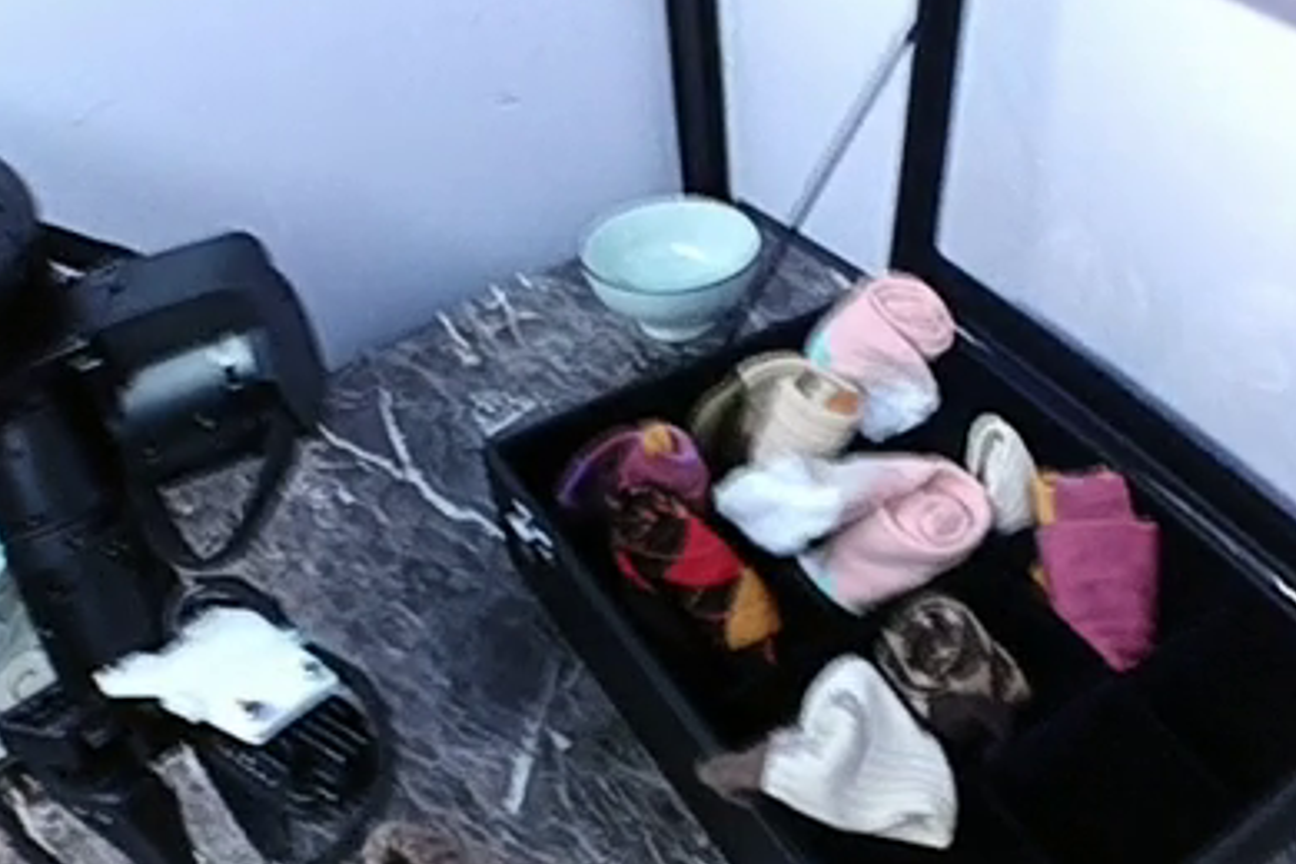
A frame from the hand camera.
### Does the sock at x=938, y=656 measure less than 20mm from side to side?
no

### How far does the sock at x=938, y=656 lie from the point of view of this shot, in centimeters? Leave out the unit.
41.6

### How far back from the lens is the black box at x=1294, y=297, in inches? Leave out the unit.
16.4

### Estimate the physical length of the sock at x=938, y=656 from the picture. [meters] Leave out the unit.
0.063

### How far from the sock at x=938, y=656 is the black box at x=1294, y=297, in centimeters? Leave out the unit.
21.3

